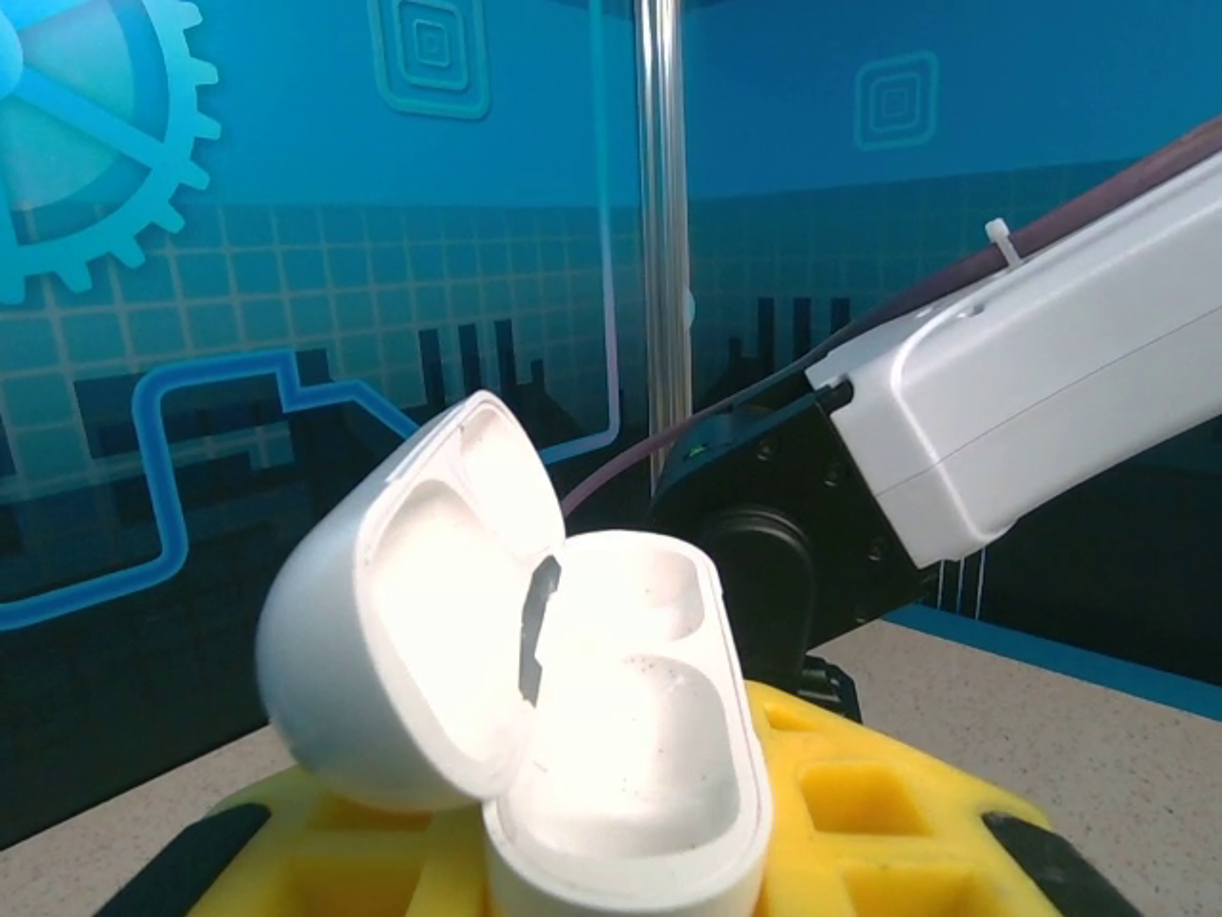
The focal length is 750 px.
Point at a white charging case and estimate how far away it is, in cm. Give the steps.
Pixel: (440, 677)
Edge pixels: (322, 524), (764, 858)
Apparent size = √((764 - 322)² + (858 - 524)²) = 554 px
True size ≈ 4.0 cm
Distance from the camera = focal length × true size / apparent size = 750 × 4.0 / 554 = 5.4 cm
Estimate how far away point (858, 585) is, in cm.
18.5
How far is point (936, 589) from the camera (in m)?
0.74
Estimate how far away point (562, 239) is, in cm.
77.0
